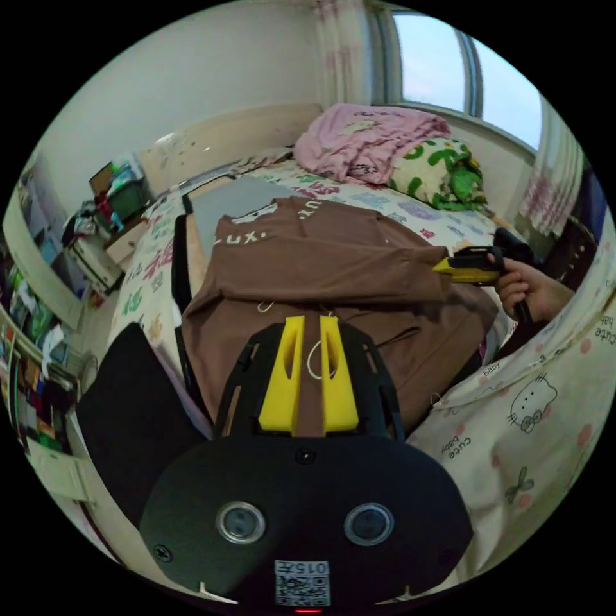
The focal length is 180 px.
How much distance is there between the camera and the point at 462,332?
0.374 metres

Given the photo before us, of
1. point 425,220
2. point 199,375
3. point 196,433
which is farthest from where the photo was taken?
point 425,220

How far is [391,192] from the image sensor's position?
919mm

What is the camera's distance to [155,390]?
279mm

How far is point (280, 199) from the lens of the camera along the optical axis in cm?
82.0

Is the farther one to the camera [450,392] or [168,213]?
[168,213]

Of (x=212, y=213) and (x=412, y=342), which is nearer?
(x=412, y=342)

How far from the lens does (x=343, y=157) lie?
3.037 ft

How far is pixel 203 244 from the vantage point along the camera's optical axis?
2.334 ft

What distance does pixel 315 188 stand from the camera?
0.952m

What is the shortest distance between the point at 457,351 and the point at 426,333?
9.7 cm

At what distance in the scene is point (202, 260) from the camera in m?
0.636

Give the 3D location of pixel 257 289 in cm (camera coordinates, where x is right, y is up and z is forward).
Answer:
(-14.2, 6.6, 47.8)

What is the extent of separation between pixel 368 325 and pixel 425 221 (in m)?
0.721

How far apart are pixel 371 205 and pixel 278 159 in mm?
1514

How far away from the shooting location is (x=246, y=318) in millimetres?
449

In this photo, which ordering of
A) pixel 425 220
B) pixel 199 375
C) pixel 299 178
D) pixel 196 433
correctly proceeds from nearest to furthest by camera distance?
pixel 196 433 < pixel 199 375 < pixel 425 220 < pixel 299 178

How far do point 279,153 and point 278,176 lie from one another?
74.2 centimetres

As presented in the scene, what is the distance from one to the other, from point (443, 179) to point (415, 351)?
1118mm

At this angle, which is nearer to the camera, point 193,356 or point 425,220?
point 193,356

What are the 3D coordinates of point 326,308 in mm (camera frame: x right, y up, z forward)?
(41, 12, 442)

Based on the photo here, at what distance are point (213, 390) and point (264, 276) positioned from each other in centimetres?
32.8

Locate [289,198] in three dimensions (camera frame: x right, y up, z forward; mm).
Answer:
(-102, 592, 814)
